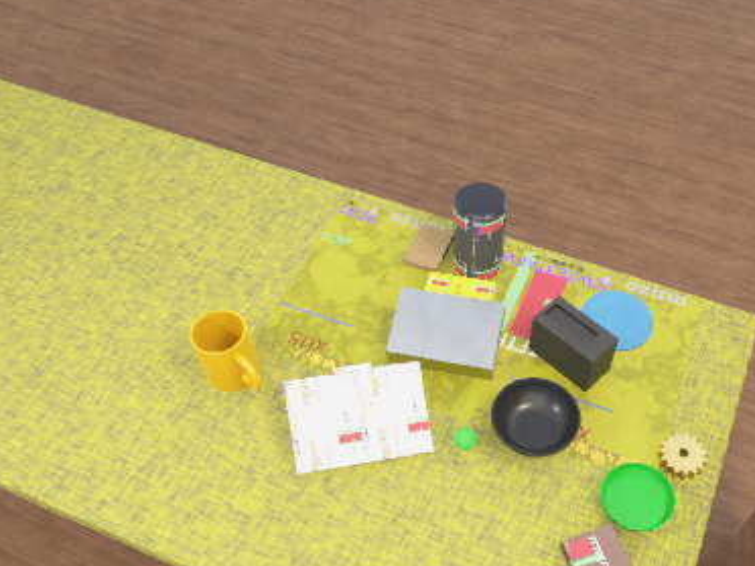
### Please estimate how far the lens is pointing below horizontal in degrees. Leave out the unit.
50

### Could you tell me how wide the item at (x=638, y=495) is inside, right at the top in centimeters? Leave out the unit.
7.9

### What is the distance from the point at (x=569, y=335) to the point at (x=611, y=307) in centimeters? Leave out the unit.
13.1

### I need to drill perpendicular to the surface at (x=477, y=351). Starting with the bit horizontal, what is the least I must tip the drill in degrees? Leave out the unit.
75

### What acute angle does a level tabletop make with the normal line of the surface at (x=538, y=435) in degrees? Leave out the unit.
89

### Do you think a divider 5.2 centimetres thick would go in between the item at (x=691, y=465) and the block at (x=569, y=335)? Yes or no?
yes

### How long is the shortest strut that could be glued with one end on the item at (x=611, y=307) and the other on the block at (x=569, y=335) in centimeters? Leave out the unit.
1.7

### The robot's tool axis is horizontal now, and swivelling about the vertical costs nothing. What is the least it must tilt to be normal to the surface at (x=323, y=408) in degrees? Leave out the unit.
61

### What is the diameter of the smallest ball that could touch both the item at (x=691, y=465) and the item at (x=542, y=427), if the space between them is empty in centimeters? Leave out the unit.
9.5

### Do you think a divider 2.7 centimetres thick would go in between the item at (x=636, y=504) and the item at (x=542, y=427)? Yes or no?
yes

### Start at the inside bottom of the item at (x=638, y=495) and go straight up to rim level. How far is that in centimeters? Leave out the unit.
1.5

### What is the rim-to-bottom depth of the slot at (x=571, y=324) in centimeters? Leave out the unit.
0.7

